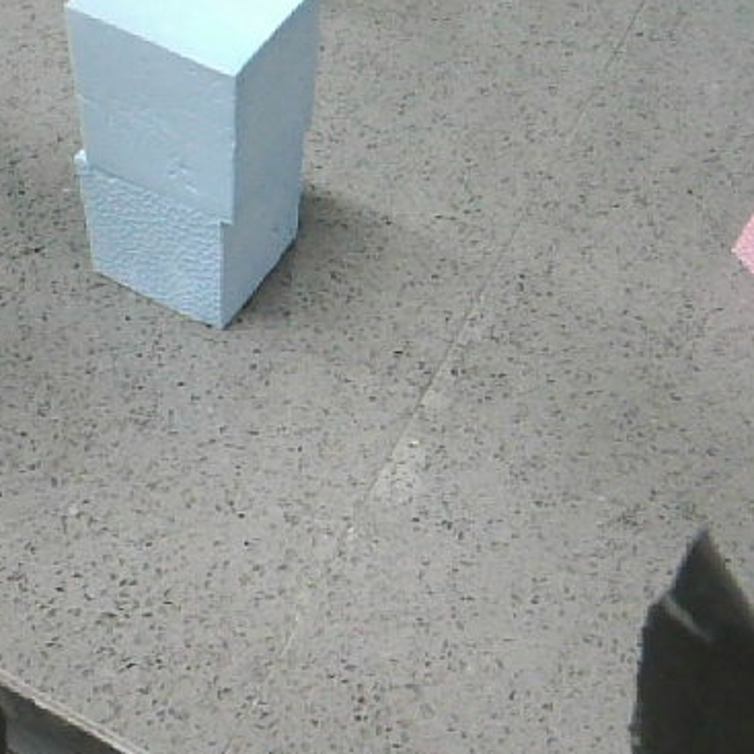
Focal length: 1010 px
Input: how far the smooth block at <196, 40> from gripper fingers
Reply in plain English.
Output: The smooth block at <196, 40> is 23.4 centimeters away.
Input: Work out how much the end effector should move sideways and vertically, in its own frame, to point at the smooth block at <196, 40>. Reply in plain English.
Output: You'd move 3.3 centimeters to the left and 6.9 centimeters up.
